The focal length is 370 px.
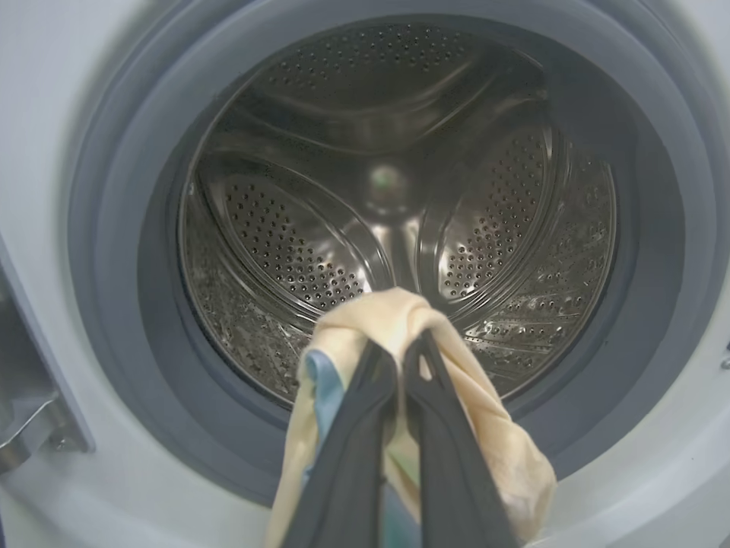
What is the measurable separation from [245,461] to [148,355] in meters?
0.091

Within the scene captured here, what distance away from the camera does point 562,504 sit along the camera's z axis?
25.9 centimetres

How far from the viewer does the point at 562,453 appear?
0.774 feet

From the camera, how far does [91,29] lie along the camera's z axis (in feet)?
0.379

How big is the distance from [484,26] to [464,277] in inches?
15.23

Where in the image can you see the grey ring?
(115, 304)

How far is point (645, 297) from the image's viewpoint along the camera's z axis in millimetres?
195

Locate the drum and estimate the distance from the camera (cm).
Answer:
[395,191], 44.9 cm

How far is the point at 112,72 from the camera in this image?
0.394 feet

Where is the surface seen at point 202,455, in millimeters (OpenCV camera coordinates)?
(-88, 99, 215)

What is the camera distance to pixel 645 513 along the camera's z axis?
0.818 ft

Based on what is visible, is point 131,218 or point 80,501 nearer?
point 131,218

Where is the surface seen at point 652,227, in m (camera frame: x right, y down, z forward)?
(0.151, -0.024, 0.179)

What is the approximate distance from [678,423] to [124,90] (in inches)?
13.34

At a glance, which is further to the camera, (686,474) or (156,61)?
(686,474)

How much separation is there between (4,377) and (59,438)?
1.75 inches

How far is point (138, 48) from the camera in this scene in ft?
0.383

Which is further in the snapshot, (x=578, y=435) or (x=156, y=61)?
(x=578, y=435)

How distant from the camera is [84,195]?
0.140 metres
